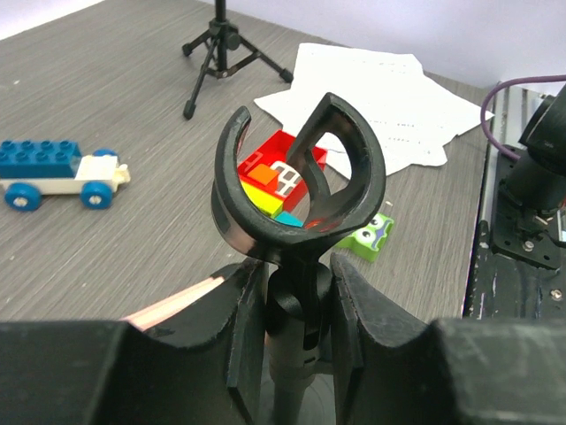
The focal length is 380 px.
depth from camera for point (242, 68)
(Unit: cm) 59.3 cm.
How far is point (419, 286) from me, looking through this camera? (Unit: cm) It's roughly 35.0 cm from the lens.
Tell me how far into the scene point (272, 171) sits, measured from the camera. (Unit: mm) Roughly 403 mm.
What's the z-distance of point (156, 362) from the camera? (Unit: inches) Point (156, 362) sits about 1.8 in away.
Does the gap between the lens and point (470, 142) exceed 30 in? no
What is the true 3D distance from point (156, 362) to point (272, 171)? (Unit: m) The distance is about 0.364 m.
